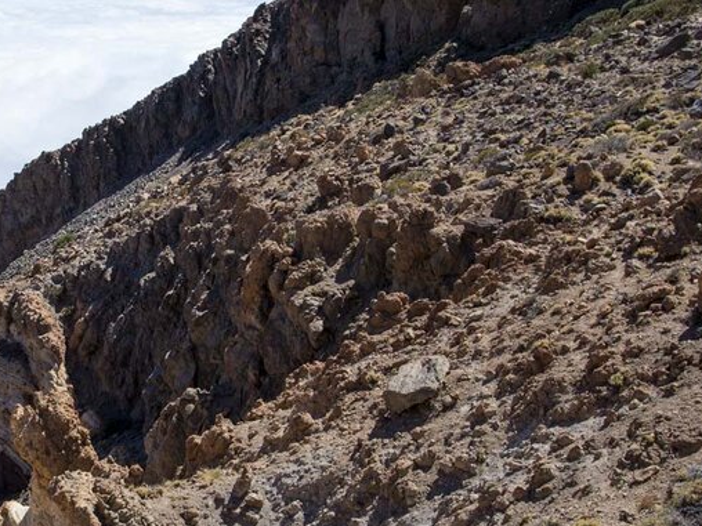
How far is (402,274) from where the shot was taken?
1750cm

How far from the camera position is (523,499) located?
1120cm

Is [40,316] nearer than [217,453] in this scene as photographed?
No

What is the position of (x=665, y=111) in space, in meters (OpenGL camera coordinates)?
(4.79, 2.40, -18.76)

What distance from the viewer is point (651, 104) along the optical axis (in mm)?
19190

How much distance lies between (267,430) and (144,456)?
6.41 metres

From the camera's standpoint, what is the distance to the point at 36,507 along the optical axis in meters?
14.9

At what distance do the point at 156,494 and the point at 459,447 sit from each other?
13.5ft

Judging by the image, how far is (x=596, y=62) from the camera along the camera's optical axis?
74.0 ft

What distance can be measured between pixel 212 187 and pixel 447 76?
19.3 ft

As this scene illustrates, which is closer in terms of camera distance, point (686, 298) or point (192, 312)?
point (686, 298)

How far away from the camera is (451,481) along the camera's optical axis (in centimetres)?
1224

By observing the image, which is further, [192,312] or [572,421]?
[192,312]

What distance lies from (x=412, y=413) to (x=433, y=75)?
1400cm

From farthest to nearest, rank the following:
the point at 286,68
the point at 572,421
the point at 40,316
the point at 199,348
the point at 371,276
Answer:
the point at 286,68 > the point at 40,316 > the point at 199,348 > the point at 371,276 > the point at 572,421

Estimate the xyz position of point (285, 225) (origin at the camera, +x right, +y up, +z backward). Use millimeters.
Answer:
(-1268, 699, -20656)

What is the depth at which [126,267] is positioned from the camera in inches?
1037

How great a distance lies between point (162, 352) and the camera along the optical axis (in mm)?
22908

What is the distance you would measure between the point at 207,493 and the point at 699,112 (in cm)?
957

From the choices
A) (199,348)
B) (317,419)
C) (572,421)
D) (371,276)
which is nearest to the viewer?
(572,421)

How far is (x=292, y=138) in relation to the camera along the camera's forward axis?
2699cm

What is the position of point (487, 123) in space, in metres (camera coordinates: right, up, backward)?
(2.47, 2.67, -21.95)

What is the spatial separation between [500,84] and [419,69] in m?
3.95
